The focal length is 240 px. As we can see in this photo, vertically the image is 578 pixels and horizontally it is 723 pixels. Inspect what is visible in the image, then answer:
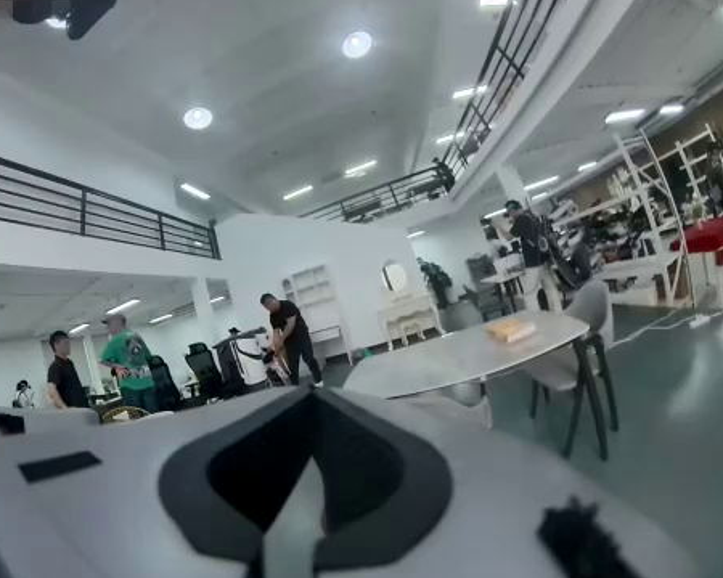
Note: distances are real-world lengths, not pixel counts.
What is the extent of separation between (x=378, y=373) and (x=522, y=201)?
156.25 inches

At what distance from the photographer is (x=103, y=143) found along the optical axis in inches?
94.33

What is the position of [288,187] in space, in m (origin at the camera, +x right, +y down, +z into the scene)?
(-2.624, -3.771, 8.069)

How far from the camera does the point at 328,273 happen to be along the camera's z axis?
15.268 feet

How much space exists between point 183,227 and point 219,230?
83.4cm

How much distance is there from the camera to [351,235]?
4.705 metres

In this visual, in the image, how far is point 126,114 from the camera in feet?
8.546

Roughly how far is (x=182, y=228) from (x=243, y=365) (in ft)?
9.847

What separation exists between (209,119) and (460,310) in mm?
6804

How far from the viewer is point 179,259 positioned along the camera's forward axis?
336.5 cm

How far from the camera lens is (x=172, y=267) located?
3180 mm

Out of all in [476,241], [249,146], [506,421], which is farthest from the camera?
[476,241]

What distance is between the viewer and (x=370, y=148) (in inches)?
295.87

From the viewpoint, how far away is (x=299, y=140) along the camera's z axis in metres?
6.007

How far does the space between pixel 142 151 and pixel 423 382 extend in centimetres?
644.6

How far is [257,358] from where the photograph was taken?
12.288ft

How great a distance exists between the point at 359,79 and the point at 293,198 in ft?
16.930

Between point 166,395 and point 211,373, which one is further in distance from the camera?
point 211,373

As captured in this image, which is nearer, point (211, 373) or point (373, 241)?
point (211, 373)

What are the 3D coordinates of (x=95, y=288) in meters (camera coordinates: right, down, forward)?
(-4.693, 0.125, 2.742)

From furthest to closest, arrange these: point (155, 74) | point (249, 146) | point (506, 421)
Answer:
point (249, 146) → point (155, 74) → point (506, 421)

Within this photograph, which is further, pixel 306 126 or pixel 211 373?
pixel 306 126

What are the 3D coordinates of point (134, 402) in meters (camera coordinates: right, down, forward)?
(-2.347, 1.315, 1.782)
